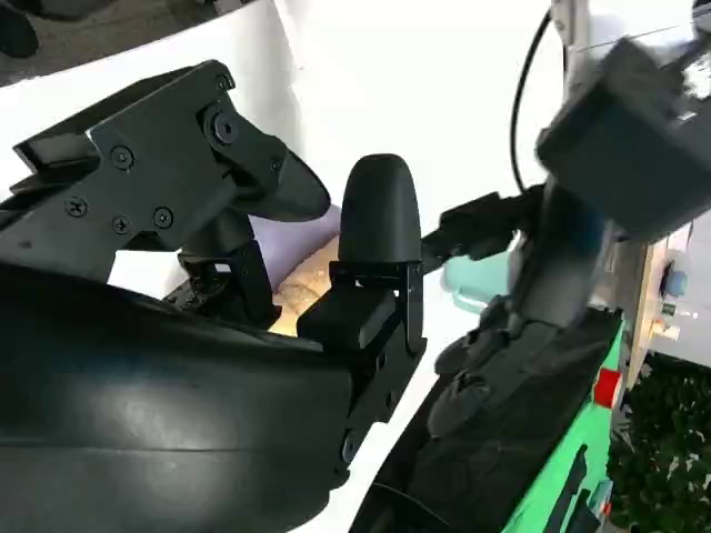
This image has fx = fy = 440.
Prompt: What's the distance to the point at (691, 150) from the camera position? (Unit: cm) Leave out the unit.
Response: 12.8

Prompt: Let me know the depth of the point at (552, 309). (Unit: cm) Leave out the unit.
Response: 19.0

Prompt: Between the point at (552, 309) and the point at (691, 150), what's the distance? (Unit: cm) Leave out the unit.
Response: 8.4

